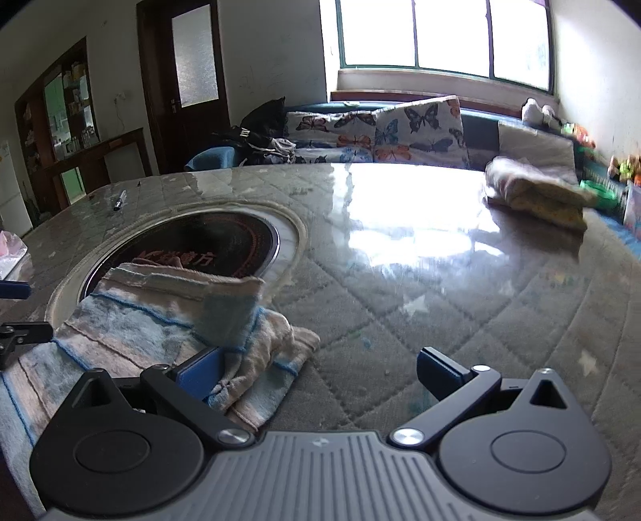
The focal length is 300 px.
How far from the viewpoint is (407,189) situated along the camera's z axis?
15.80 inches

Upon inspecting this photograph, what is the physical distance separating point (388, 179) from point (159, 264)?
1.140ft

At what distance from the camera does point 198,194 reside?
450 mm

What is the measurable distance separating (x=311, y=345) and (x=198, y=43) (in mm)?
3004

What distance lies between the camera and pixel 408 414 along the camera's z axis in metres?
0.137

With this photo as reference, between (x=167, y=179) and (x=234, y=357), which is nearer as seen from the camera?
(x=234, y=357)

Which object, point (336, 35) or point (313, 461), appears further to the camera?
point (336, 35)

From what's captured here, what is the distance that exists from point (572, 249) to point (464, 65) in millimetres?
2706

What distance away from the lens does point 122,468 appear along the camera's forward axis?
0.124ft

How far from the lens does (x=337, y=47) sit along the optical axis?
2.096 m

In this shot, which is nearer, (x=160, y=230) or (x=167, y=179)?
(x=160, y=230)

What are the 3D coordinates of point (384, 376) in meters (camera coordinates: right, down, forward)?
(0.036, 0.056, 0.159)

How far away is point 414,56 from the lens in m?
2.019

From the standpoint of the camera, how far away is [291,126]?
1755 millimetres

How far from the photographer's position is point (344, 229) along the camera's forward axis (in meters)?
0.310

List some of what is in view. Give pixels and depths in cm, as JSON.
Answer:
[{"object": "pen", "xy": [119, 200], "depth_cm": 47.3}]

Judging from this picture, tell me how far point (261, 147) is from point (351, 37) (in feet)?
5.405

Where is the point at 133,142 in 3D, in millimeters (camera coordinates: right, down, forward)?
(-1756, -1265, 2164)
